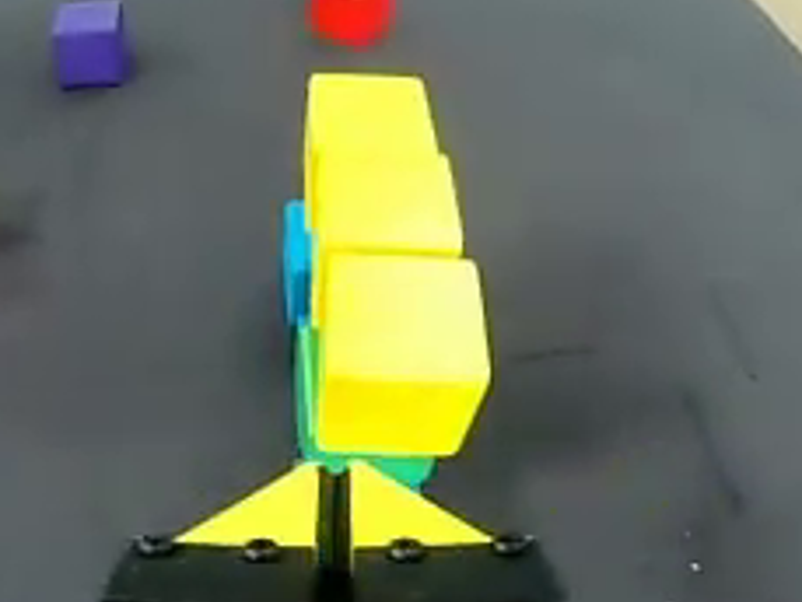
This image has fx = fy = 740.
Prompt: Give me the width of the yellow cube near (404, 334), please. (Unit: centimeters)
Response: 3.0

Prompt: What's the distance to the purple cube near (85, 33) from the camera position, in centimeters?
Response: 30.8

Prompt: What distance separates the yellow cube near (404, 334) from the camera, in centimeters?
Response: 13.4

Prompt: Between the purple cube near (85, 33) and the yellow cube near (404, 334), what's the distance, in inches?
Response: 9.4

